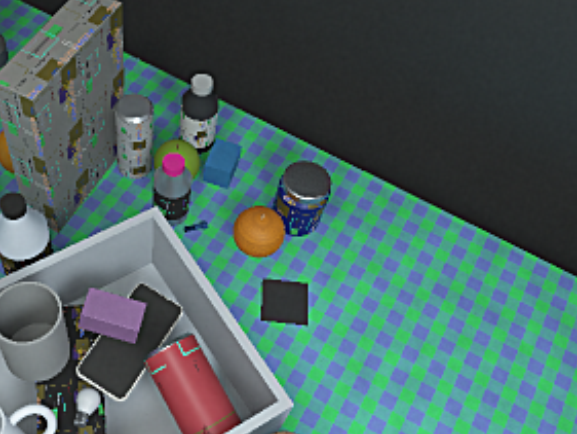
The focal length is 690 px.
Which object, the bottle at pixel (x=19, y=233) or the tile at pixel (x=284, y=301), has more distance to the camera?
The tile.
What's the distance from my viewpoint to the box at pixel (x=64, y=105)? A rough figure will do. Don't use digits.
Eighty-one centimetres.
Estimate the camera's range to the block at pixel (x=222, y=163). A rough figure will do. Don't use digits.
One hundred two centimetres.
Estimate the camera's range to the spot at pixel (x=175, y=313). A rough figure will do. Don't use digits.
Eighty-four centimetres.
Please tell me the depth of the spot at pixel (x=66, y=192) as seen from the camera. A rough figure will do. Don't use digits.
Ninety-two centimetres.
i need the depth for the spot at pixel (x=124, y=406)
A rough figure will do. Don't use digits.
Eighty-four centimetres.
